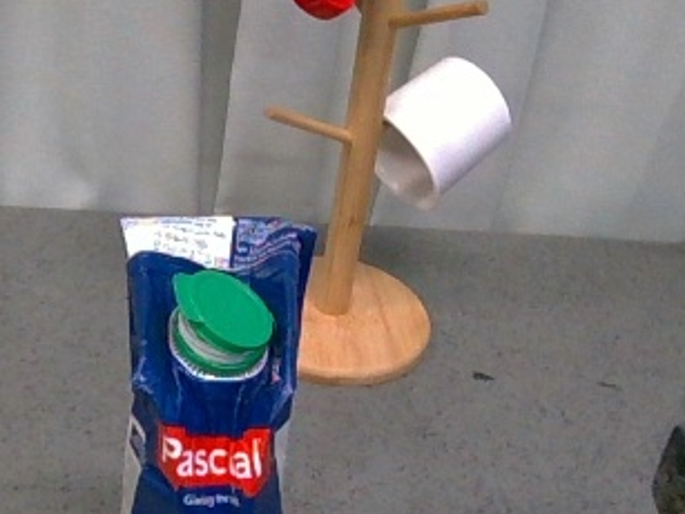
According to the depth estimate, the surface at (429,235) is 73 cm from the camera.
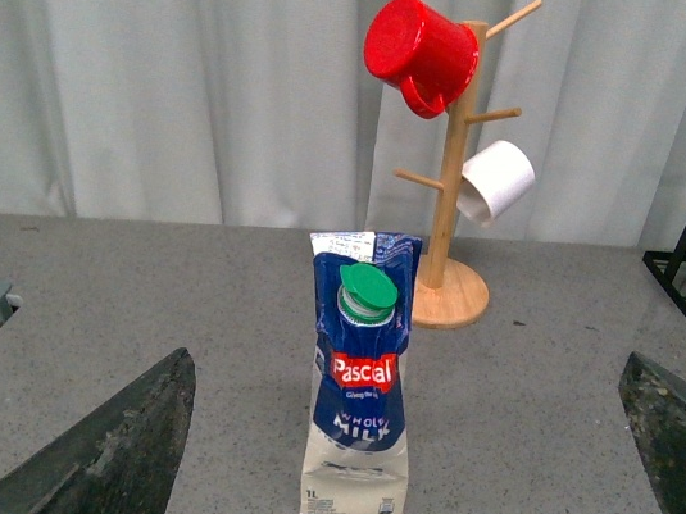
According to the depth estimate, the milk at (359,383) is 27 cm from the camera.
